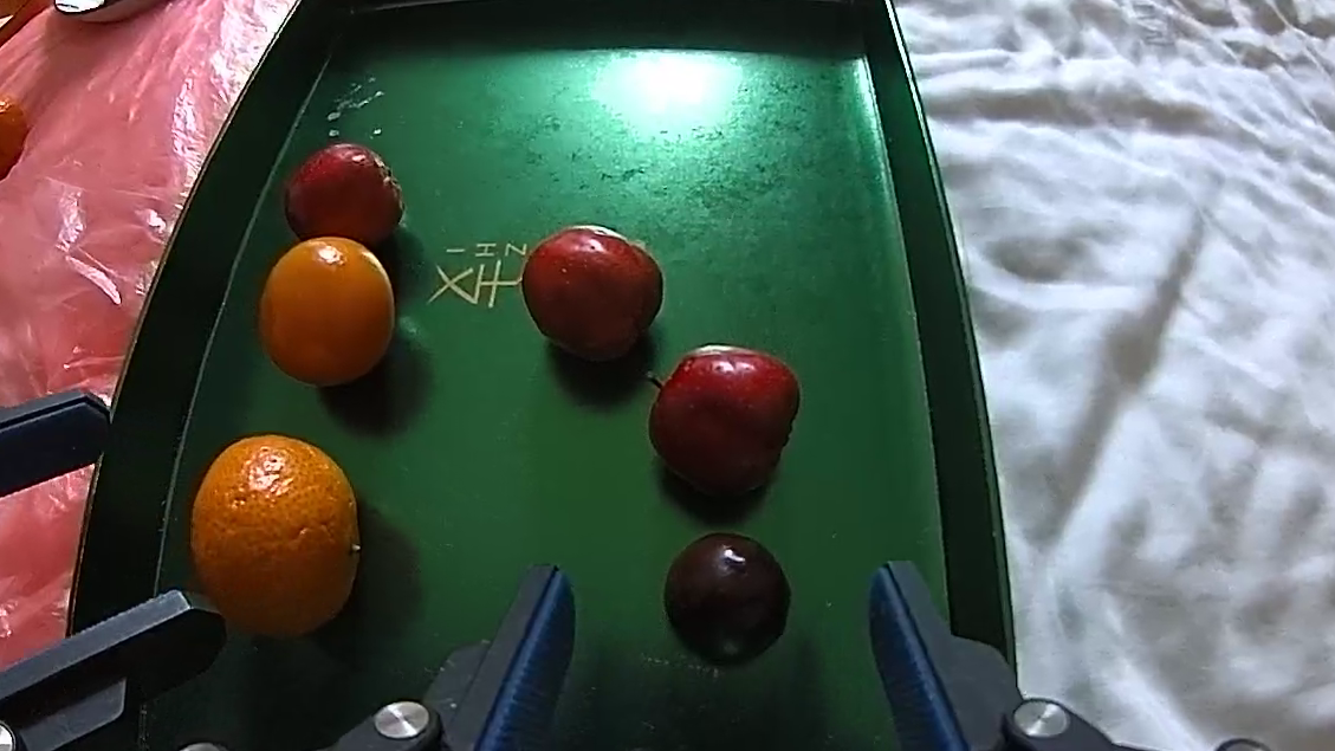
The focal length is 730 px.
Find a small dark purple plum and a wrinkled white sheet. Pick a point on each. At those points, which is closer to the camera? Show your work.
Small dark purple plum: pixel (726, 595), depth ≈ 14.4 cm
Wrinkled white sheet: pixel (1274, 131), depth ≈ 25.2 cm
Compare the depths: 14.4 < 25.2
Closer: small dark purple plum
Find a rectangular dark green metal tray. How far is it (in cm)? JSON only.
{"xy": [931, 214], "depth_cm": 18.6}
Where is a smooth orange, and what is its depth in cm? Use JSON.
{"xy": [328, 311], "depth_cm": 15.7}
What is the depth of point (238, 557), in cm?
12.3
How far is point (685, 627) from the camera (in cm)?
15.2
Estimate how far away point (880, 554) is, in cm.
16.9
